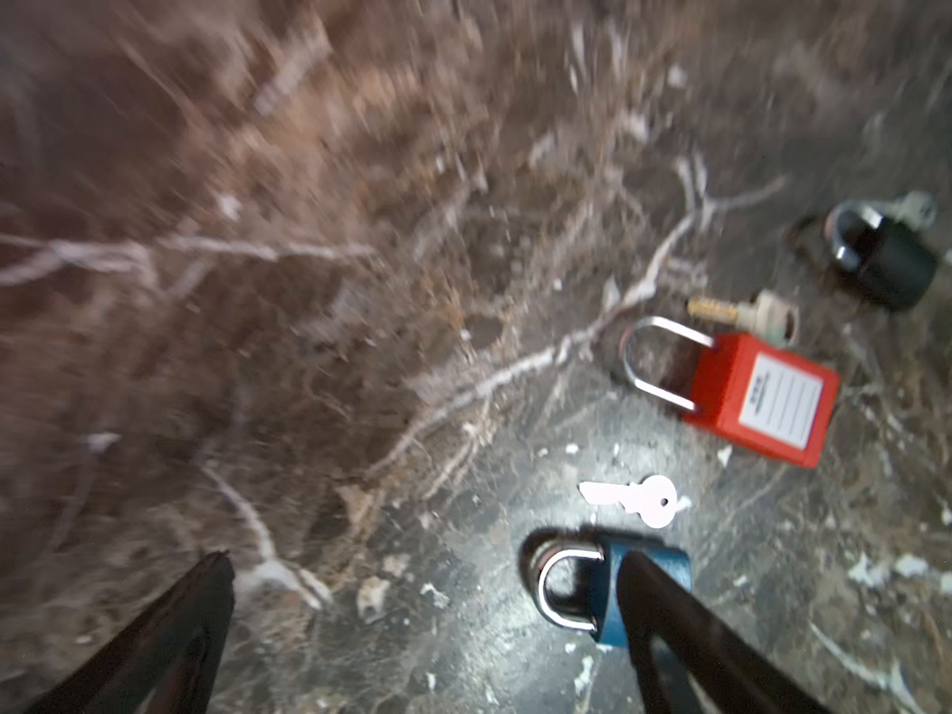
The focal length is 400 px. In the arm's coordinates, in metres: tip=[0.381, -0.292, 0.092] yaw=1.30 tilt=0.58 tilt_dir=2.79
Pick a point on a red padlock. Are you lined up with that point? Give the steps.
Red padlock: pixel (763, 395)
Spot straight below the gripper: (407, 498)
Offset right in the picture ≈ 0.142 m
Offset up in the picture ≈ 0.038 m
Picture right, in the arm's axes = (cos(yaw), sin(yaw)) = (cos(1.30), sin(1.30)) = (0.267, 0.964)
Picture up, in the arm's axes = (-sin(yaw), cos(yaw)) = (-0.964, 0.267)
Move = offset right × picture right + offset up × picture up = 0.142 × (0.267, 0.964) + 0.038 × (-0.964, 0.267) = (0.001, 0.147) m
New position = tip + move = (0.381, -0.292) + (0.001, 0.147) = (0.382, -0.145) m
Length of the move = √(0.001² + 0.147²) = 0.147 m
Lined up (within 0.02 m)? 0.147 ≥ 0.02, so no
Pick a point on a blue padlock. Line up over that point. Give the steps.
Blue padlock: pixel (601, 618)
Spot straight below the gripper: (407, 498)
Offset right in the picture ≈ 0.076 m
Offset up in the picture ≈ -0.042 m
Picture right, in the arm's axes = (cos(yaw), sin(yaw)) = (cos(1.30), sin(1.30)) = (0.267, 0.964)
Picture up, in the arm's axes = (-sin(yaw), cos(yaw)) = (-0.964, 0.267)
Move = offset right × picture right + offset up × picture up = 0.076 × (0.267, 0.964) + (-0.042) × (-0.964, 0.267) = (0.061, 0.062) m
New position = tip + move = (0.381, -0.292) + (0.061, 0.062) = (0.442, -0.230) m
Length of the move = √(0.061² + 0.062²) = 0.087 m
Lined up before moving (within 0.02 m)? 0.087 ≥ 0.02, so no
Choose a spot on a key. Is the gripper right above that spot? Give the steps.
Key: pixel (648, 499)
Spot straight below the gripper: (407, 498)
Offset right in the picture ≈ 0.105 m
Offset up in the picture ≈ -0.003 m
Picture right, in the arm's axes = (cos(yaw), sin(yaw)) = (cos(1.30), sin(1.30)) = (0.267, 0.964)
Picture up, in the arm's axes = (-sin(yaw), cos(yaw)) = (-0.964, 0.267)
Move = offset right × picture right + offset up × picture up = 0.105 × (0.267, 0.964) + (-0.003) × (-0.964, 0.267) = (0.031, 0.100) m
New position = tip + move = (0.381, -0.292) + (0.031, 0.100) = (0.412, -0.192) m
Length of the move = √(0.031² + 0.100²) = 0.105 m
Lined up (within 0.02 m)? 0.105 ≥ 0.02, so no
